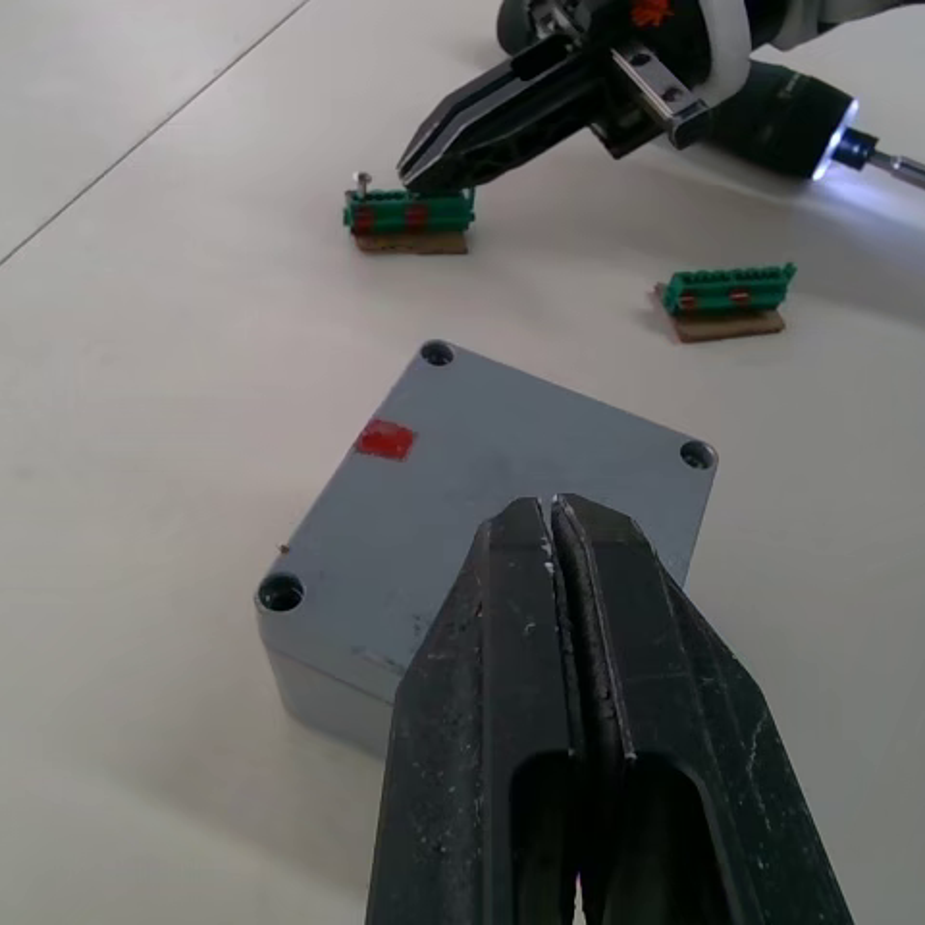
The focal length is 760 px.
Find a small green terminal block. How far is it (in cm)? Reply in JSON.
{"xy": [750, 288], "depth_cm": 27.3}
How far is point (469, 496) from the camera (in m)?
0.155
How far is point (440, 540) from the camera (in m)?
0.147
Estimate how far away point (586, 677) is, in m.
0.065
